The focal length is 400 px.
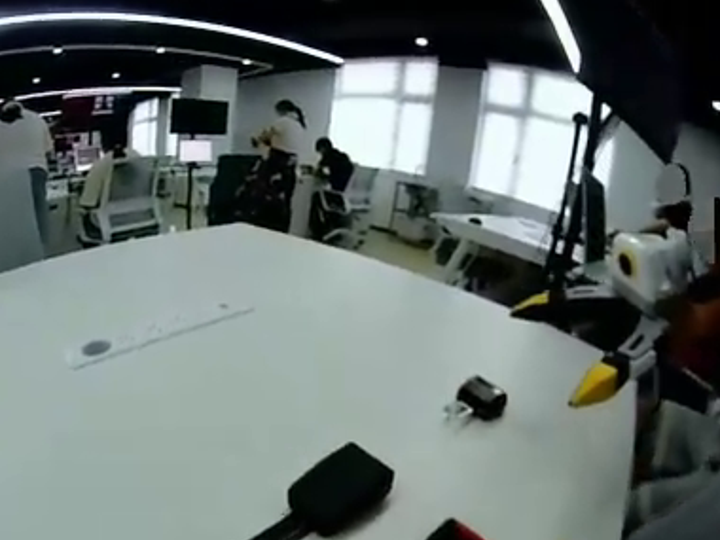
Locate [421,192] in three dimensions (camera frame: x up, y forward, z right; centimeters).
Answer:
(93.1, 466.3, 73.1)

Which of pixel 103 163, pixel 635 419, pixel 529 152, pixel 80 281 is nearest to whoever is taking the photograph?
pixel 635 419

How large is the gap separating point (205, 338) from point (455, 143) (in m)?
4.501

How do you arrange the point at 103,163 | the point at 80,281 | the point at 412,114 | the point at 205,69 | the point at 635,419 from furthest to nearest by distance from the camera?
the point at 205,69 → the point at 412,114 → the point at 103,163 → the point at 80,281 → the point at 635,419

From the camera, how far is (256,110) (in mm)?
6195

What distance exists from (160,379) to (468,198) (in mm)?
4452

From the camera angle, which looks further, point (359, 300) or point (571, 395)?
point (359, 300)

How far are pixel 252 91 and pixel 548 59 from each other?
4580 millimetres

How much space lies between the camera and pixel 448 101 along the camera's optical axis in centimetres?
446.7

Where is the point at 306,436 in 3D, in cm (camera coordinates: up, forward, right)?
(-15.2, 34.3, -4.8)

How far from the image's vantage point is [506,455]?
0.355 meters

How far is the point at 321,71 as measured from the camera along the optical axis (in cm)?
537.2

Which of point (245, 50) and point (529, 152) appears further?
point (245, 50)

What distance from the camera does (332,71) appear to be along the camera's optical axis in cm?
528.1

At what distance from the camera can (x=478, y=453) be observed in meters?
0.353

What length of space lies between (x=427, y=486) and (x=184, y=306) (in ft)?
1.517

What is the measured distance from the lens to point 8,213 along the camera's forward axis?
0.828 meters

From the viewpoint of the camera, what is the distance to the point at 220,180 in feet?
9.474

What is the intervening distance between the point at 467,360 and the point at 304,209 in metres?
3.856

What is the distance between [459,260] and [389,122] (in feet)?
10.342

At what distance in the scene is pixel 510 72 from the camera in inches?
158.92

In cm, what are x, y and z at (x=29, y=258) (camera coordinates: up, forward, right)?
(9.6, 88.7, -94.7)

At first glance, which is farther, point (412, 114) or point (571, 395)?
point (412, 114)
